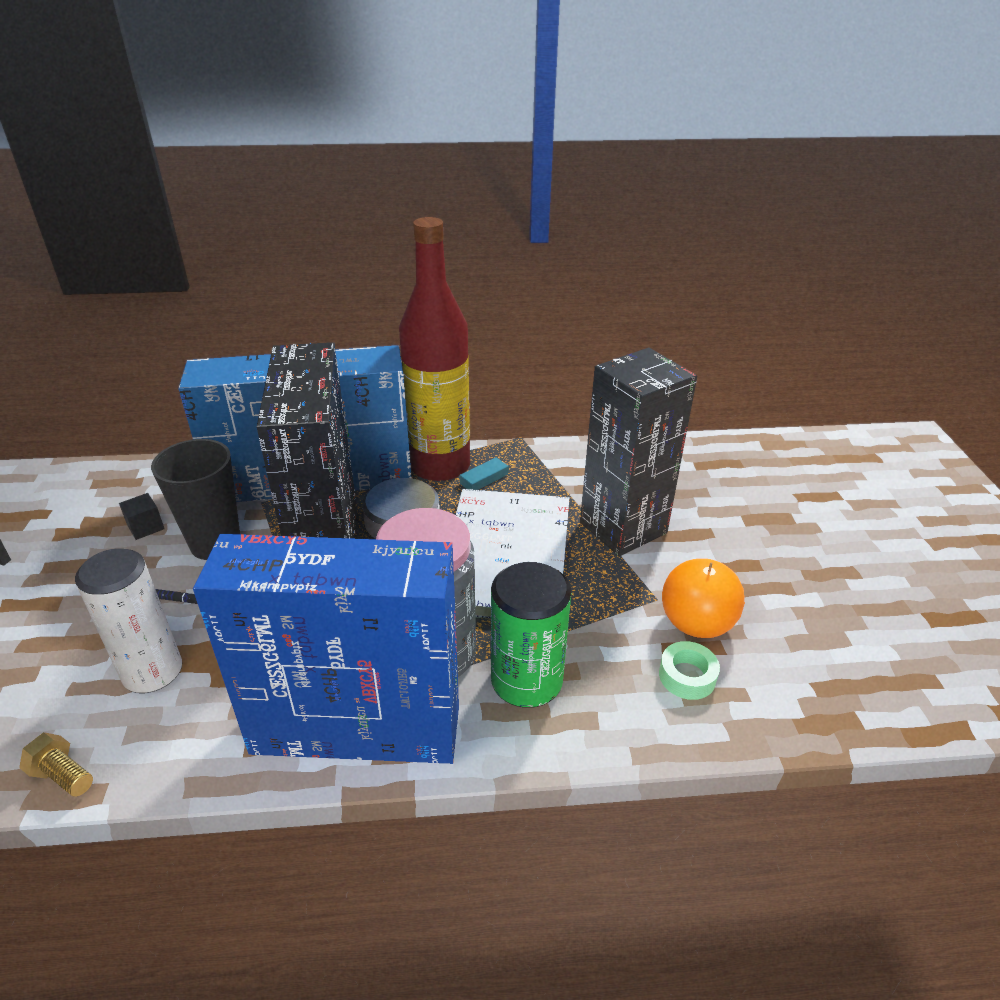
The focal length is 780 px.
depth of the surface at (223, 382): 32.2 in
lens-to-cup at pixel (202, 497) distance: 30.5 in
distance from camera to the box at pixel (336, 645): 21.9 in
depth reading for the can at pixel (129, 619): 25.2 in
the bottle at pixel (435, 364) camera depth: 33.4 in
